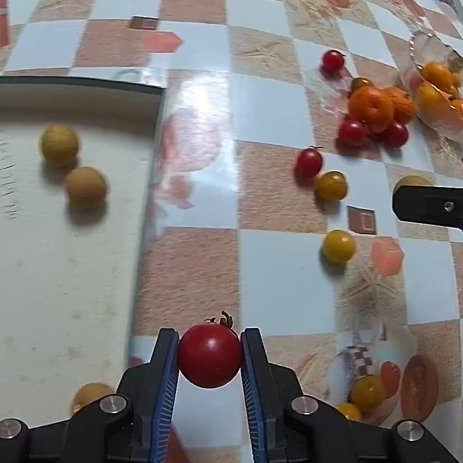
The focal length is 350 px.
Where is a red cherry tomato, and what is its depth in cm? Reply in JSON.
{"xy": [210, 356], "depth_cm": 10.4}
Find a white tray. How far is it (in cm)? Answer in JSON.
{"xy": [5, 91], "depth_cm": 18.8}
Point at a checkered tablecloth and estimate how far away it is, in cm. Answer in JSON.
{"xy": [263, 7], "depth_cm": 28.4}
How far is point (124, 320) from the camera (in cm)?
18.5
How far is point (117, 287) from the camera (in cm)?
18.9
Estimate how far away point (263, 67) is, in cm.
25.7
